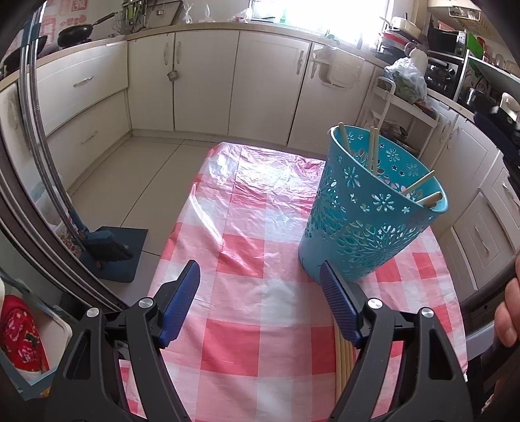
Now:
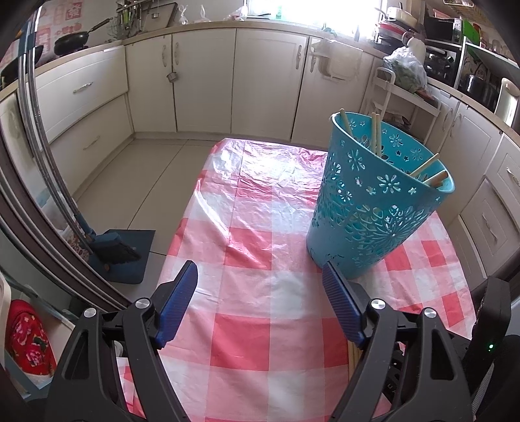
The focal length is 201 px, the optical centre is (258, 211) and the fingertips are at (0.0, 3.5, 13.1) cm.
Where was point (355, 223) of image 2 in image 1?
[347, 237]
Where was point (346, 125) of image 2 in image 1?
[344, 139]
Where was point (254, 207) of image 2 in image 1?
[248, 214]
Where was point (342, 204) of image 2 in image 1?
[335, 218]
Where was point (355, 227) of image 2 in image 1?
[347, 241]
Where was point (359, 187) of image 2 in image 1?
[353, 203]
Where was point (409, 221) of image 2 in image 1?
[400, 238]
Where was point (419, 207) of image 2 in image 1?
[411, 225]
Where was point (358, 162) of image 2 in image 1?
[354, 179]
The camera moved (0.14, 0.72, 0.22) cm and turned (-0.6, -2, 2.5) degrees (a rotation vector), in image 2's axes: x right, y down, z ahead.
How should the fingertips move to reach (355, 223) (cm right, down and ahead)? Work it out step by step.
Same point in image 1: (347, 237)
Lens distortion: small
With the camera's turn undone = (347, 237) rotated by (0.6, 2, -2.5) degrees = (356, 231)
Parallax in y = 231 - 223 = 8 px, too small to triangulate
Estimated depth: about 15.5 cm
Right of the camera: about 8.2 cm
Down from the camera: about 1.0 cm
From the fingertips = (right, down, depth) - fingertips = (8.2, 1.0, 15.5) - (0.0, 3.5, 13.1) = (8.2, -2.5, 2.4) cm
Between the fingers? no
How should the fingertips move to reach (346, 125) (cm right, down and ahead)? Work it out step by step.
Same point in image 1: (344, 139)
Lens distortion: too large to triangulate
Estimated depth: about 16.8 cm
Right of the camera: about 8.5 cm
Down from the camera: about -8.3 cm
From the fingertips = (right, down, depth) - fingertips = (8.5, -8.3, 16.8) - (0.0, 3.5, 13.1) = (8.5, -11.8, 3.7) cm
Between the fingers? no
